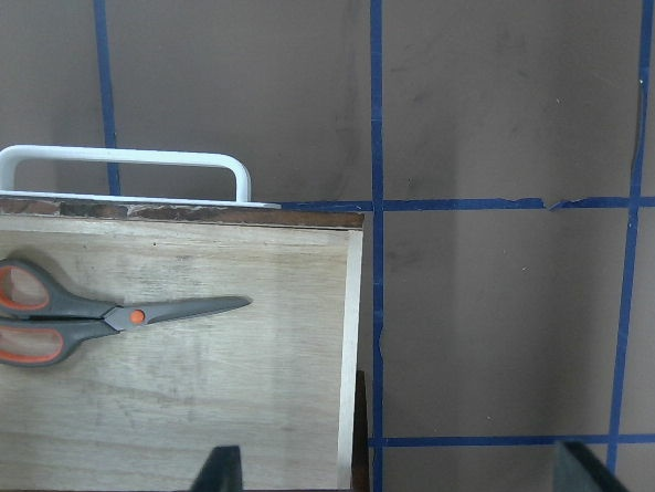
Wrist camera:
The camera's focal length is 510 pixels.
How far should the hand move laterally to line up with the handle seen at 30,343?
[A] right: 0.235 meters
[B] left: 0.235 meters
B

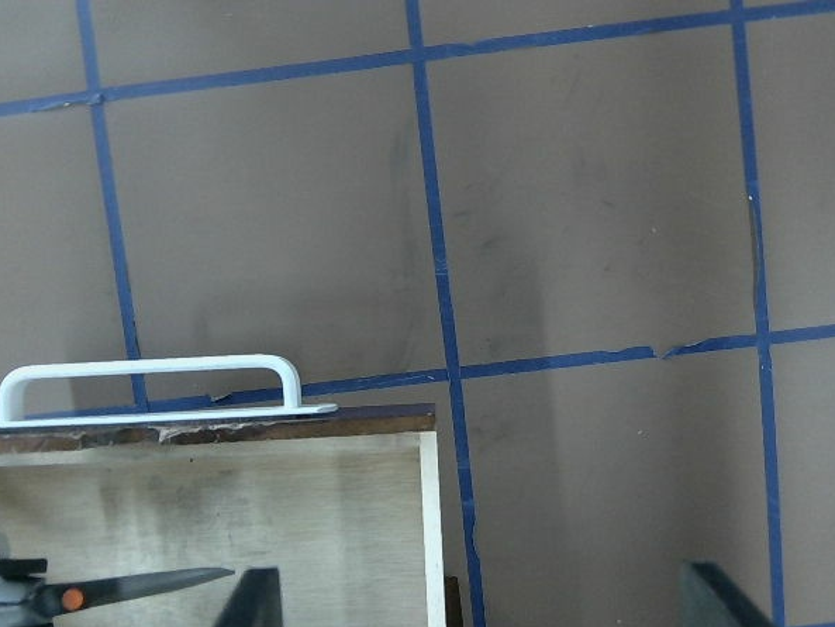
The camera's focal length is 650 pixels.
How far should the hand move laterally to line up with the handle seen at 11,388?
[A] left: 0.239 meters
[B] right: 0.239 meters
A

